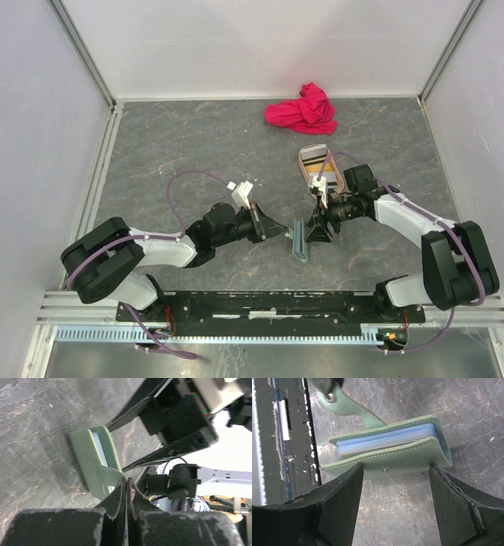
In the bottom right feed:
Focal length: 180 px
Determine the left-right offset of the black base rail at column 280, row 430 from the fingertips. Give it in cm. Left: 19.0 centimeters
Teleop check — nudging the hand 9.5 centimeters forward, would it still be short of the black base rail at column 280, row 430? Yep
